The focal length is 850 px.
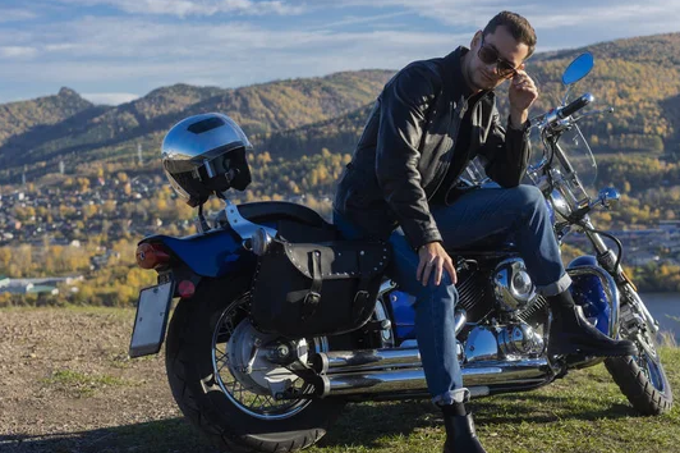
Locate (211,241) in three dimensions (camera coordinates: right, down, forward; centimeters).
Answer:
(-55, 6, 363)

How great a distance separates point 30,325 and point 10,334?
1.46 feet

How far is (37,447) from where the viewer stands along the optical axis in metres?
3.94

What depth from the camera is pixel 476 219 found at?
149 inches

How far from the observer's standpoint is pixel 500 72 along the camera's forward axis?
11.9 feet

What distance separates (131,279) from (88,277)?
3.70 meters

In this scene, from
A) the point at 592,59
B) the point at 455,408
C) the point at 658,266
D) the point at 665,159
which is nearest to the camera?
the point at 455,408

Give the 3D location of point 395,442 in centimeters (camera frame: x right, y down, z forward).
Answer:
(25, 98, 386)

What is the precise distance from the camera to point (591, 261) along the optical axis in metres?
4.46

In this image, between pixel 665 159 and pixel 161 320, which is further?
pixel 665 159

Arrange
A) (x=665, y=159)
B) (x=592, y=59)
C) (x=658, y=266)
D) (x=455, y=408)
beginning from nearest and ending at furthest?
(x=455, y=408)
(x=592, y=59)
(x=658, y=266)
(x=665, y=159)

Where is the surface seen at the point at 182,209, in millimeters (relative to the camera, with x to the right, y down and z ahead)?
(-7405, -809, 39638)

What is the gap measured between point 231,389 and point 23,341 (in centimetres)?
357

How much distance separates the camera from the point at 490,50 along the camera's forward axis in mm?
3580

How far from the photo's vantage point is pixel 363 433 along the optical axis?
13.3 ft

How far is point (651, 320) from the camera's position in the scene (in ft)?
15.1

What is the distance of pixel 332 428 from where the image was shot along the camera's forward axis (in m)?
4.13

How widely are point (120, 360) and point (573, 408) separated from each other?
10.5 feet

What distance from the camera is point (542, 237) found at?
3.76 metres

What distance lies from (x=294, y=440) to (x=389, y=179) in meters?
1.20

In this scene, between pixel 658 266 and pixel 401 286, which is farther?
pixel 658 266

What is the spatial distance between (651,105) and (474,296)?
62.8m
